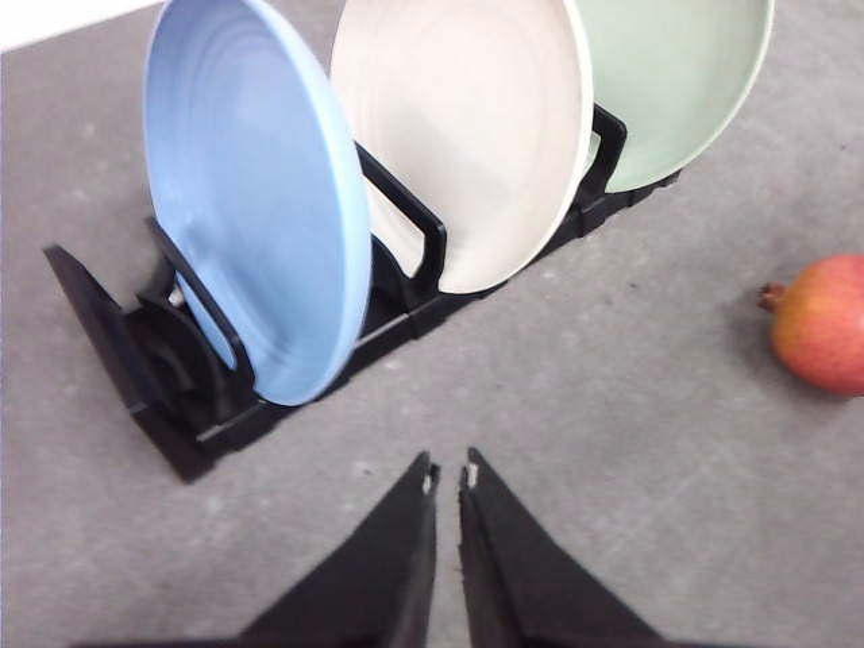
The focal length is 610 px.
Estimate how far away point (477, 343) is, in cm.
39.1
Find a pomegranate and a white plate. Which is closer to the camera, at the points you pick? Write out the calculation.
Pomegranate: at (825, 320), depth ≈ 33.3 cm
White plate: at (466, 135), depth ≈ 37.2 cm
Comparison: 33.3 < 37.2
Answer: pomegranate
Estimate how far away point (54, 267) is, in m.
0.316
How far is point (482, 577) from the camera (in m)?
0.097
